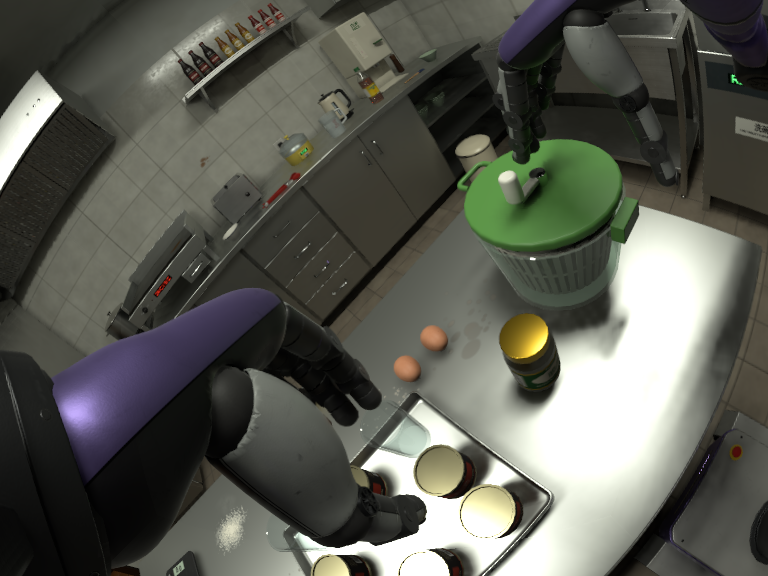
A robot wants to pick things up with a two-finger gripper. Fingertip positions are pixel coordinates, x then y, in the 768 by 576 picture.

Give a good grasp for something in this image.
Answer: [[400, 386], [424, 359]]

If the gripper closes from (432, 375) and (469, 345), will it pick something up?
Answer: No

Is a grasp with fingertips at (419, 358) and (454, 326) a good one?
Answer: Yes

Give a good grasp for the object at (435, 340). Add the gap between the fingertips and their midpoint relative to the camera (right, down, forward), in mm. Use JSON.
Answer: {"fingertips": [[424, 355], [451, 331]], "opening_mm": 63, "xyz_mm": [94, 97, 576]}

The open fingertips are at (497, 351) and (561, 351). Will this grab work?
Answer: Yes

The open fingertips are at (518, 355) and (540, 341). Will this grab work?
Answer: No

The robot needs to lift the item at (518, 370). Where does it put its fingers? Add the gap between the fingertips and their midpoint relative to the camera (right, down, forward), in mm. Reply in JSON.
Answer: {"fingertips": [[498, 362], [560, 333]], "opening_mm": 90, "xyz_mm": [188, 78, 402]}

